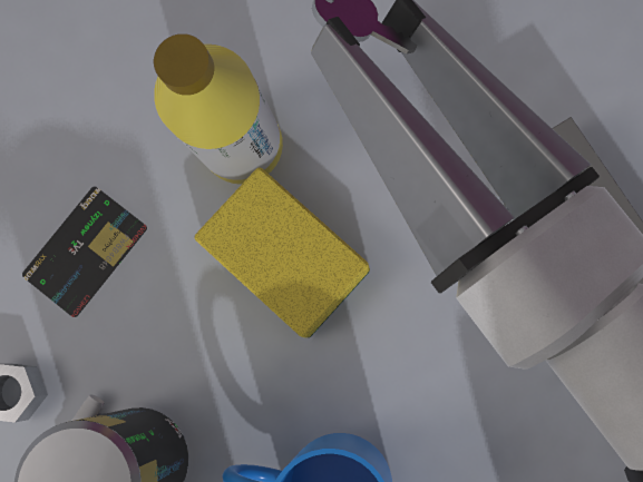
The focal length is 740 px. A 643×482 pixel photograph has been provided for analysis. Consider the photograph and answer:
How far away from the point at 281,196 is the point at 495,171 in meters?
0.232

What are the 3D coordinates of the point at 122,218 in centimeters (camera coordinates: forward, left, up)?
(56.8, 14.9, 1.7)

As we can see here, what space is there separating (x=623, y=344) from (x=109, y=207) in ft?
1.353

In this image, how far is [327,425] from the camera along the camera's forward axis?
531mm

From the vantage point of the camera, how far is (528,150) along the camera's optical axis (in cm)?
30.1

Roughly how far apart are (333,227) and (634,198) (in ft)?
0.728

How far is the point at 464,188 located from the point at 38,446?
12.03 inches

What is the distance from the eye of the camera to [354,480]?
20.47 inches

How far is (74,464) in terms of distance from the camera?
43.4 centimetres

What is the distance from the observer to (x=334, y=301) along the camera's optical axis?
51.2cm

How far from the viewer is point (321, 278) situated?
515 mm

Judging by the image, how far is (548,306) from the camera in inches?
10.16

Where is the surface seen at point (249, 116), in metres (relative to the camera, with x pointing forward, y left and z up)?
(0.453, 0.043, 0.075)

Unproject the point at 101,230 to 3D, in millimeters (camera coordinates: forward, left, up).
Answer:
(568, 163, 7)

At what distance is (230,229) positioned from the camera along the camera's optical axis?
0.526m

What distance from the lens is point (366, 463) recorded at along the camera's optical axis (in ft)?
1.445
